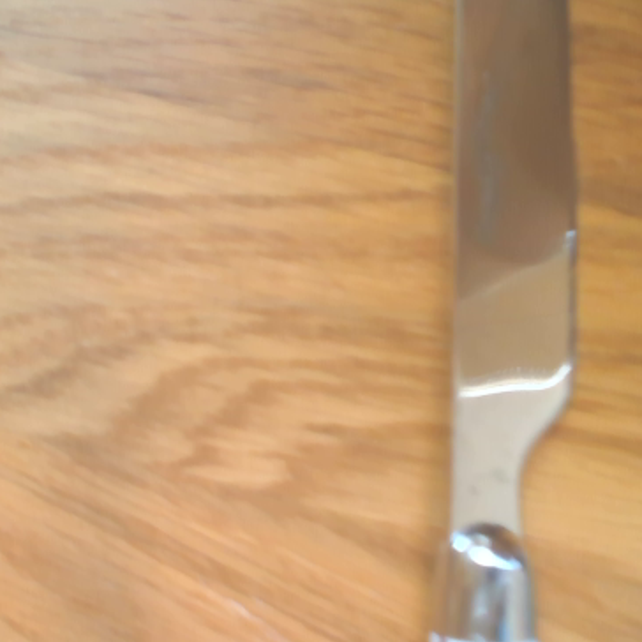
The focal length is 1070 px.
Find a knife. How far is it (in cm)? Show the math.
Position in the image: (515, 175)
Edge pixels: (453, 363), (571, 367)
Size in the image = sqrt((571 - 453)**2 + (367 - 363)**2) = 118 px
True size ~ 1.6 cm
Distance from the camera = focal length * true size / size in the image = 1070 * 1.6 / 118 = 14.5 cm
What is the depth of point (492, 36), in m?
0.148
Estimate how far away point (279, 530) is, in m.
0.148
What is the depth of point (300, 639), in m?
0.148
